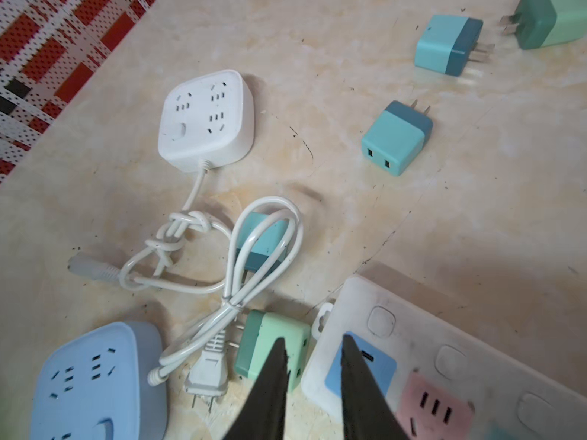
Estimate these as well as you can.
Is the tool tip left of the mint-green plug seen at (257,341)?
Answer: No.
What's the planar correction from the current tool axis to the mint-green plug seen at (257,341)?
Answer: Left by 3.5 centimeters, then down by 6.7 centimeters.
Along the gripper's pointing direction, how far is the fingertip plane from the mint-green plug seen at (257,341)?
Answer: 5.6 centimeters.
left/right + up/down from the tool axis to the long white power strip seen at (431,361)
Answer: Right by 7.2 centimeters, then down by 5.0 centimeters.
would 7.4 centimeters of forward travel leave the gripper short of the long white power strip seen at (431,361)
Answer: No.
